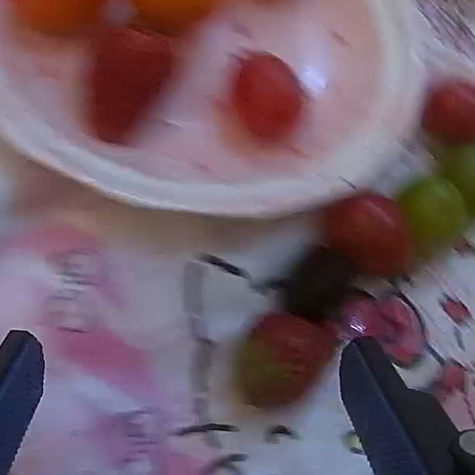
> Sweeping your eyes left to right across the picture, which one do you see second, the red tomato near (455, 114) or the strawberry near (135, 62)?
the red tomato
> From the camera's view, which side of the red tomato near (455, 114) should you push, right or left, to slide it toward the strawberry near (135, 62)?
right
